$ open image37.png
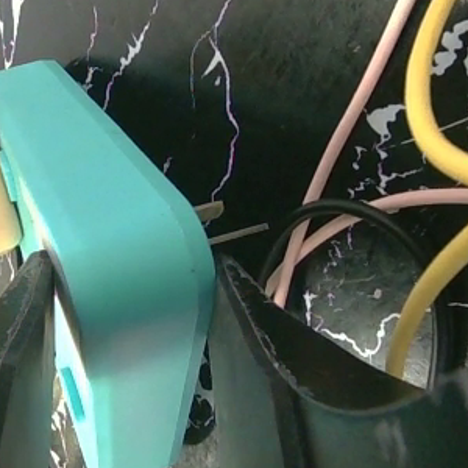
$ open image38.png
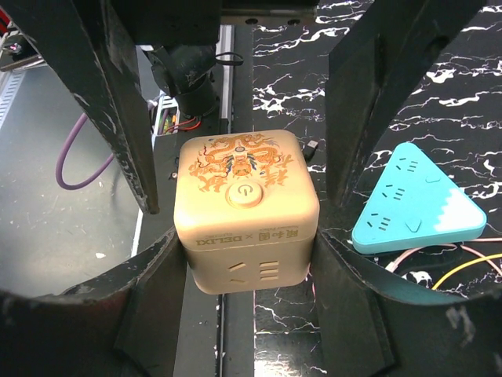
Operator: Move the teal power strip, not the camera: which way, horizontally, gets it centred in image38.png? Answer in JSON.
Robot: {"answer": "left"}
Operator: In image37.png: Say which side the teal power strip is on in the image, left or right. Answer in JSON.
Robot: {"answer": "left"}
